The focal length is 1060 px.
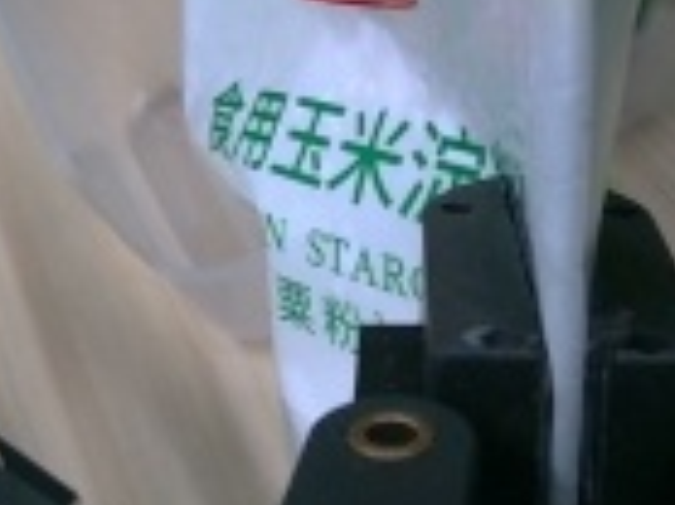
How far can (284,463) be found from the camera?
1.010 feet

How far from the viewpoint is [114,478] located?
0.32m

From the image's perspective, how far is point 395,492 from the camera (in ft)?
0.21

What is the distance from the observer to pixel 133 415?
1.082 feet

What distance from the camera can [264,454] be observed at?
311 mm

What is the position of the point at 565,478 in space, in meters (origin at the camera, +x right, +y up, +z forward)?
(0.017, -0.017, 0.079)

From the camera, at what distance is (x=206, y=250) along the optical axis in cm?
36.1

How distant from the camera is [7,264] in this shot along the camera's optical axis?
37.8 centimetres

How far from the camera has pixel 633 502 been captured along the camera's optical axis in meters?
0.07

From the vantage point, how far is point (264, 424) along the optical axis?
31.6 cm
